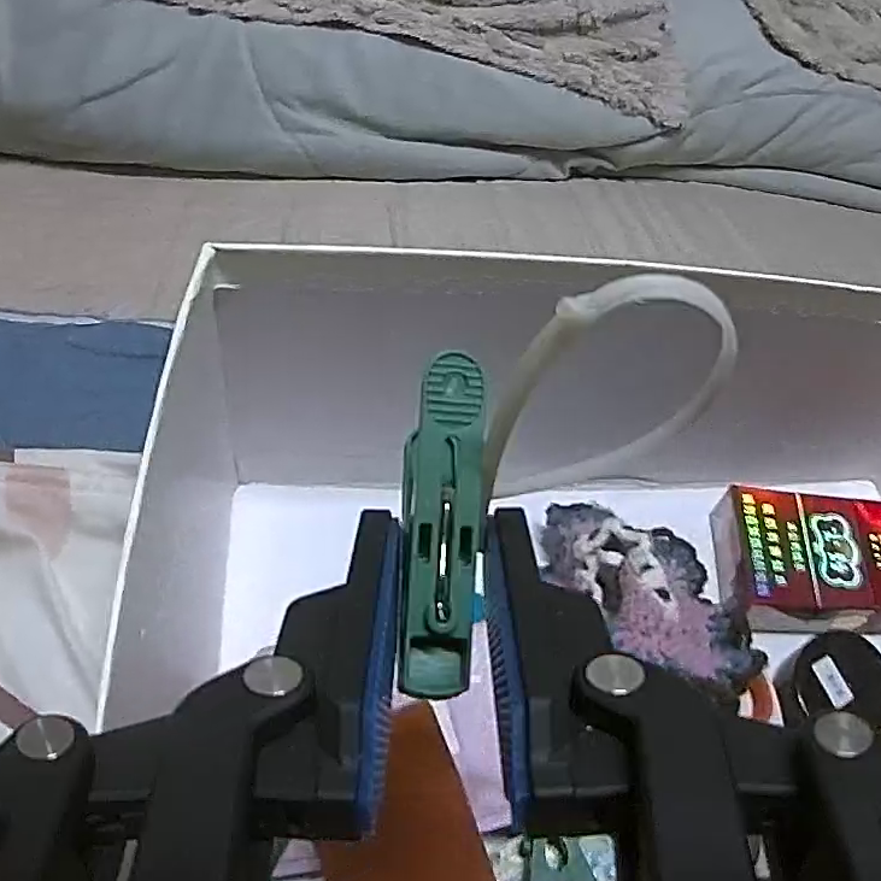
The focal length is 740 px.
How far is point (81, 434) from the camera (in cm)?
27.0
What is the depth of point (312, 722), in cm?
7.2
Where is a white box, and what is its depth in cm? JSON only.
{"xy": [285, 410], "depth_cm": 24.6}
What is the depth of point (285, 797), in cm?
6.2
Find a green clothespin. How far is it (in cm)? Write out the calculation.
Pixel: (445, 501)
Edge pixels: (402, 525), (483, 526)
Size in the image = sqrt((483 - 402)^2 + (526 - 525)^2) = 81 px
Real size: about 1.2 cm
Depth = focal length * real size / size in the image = 740 * 1.2 / 81 = 11.0 cm
